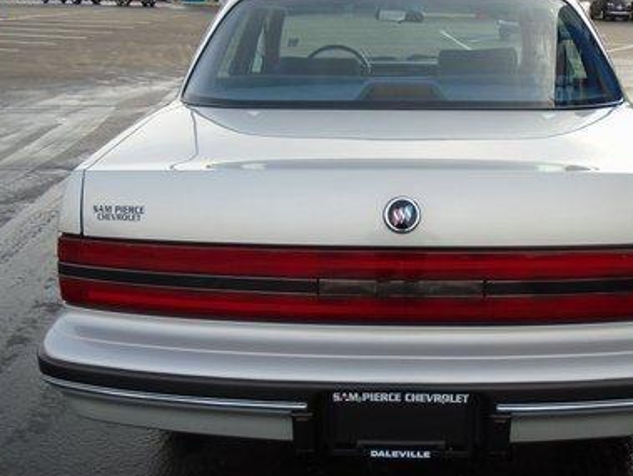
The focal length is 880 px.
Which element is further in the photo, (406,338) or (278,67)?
(278,67)

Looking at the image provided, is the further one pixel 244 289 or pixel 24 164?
pixel 24 164

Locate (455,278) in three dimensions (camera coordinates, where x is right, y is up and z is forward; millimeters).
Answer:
(361, -104, 2261)

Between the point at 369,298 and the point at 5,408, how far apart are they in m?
2.04

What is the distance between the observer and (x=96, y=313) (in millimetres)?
2521

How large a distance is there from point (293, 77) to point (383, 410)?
1605 mm

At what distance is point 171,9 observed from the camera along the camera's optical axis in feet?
191

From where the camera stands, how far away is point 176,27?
1385 inches

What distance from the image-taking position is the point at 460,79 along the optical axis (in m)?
3.35

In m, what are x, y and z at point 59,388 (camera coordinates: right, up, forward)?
(-0.73, -0.43, 2.56)

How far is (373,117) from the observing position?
2.97 meters

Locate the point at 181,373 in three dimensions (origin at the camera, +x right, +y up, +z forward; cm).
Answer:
(-36, -36, 235)

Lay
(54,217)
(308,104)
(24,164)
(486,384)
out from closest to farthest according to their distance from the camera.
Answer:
(486,384) < (308,104) < (54,217) < (24,164)

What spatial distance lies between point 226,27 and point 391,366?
1.99 m

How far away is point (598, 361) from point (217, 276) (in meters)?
1.04

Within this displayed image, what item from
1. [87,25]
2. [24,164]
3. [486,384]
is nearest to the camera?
[486,384]

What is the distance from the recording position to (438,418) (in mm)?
2267

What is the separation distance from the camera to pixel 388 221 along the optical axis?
2238 mm

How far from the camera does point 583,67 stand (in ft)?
11.4

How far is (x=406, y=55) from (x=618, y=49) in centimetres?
2502

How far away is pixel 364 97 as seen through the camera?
324cm

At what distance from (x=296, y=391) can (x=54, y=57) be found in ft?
68.5
